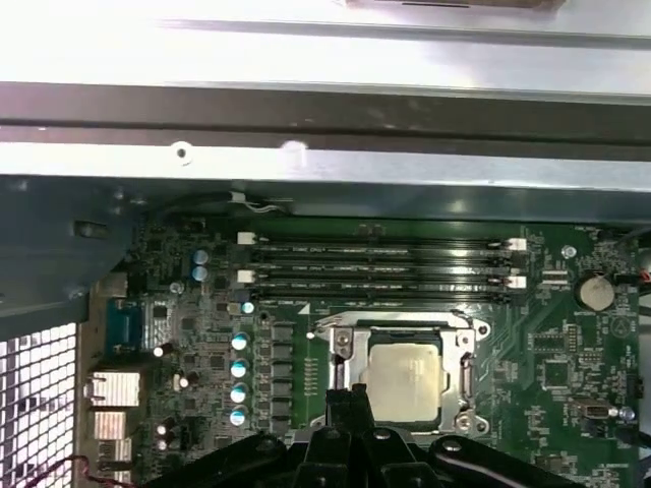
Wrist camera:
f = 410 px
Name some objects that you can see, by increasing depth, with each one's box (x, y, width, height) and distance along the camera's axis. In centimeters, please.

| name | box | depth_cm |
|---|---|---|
| white cable connector | [230, 191, 52, 23] | 18.5 |
| blue-topped capacitor | [230, 383, 18, 21] | 21.9 |
| blue-topped capacitor | [230, 406, 17, 21] | 21.9 |
| blue-topped capacitor | [231, 359, 17, 19] | 21.9 |
| blue-topped capacitor | [191, 266, 18, 16] | 22.0 |
| blue-topped capacitor | [231, 332, 18, 19] | 22.0 |
| blue-topped capacitor | [192, 249, 18, 16] | 22.0 |
| blue-topped capacitor | [240, 302, 15, 12] | 22.1 |
| metal CPU socket bracket | [314, 311, 177, 126] | 22.3 |
| black RAM slot | [256, 273, 253, 16] | 22.5 |
| black RAM slot | [248, 260, 263, 17] | 22.7 |
| black RAM slot | [253, 243, 259, 15] | 23.1 |
| green motherboard | [110, 215, 529, 273] | 23.4 |

